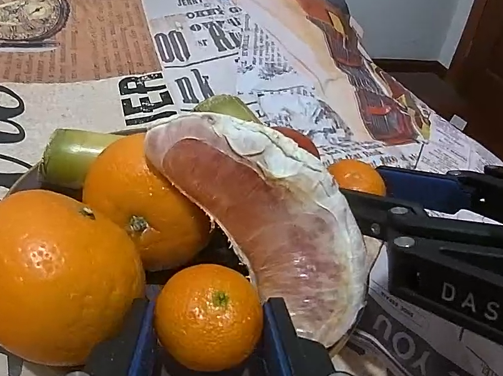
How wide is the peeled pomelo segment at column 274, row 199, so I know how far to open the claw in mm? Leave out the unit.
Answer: 44
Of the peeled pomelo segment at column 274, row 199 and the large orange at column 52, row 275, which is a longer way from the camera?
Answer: peeled pomelo segment
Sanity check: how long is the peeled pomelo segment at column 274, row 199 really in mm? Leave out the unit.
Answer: 94
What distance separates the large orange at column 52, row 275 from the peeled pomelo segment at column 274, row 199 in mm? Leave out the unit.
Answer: 78
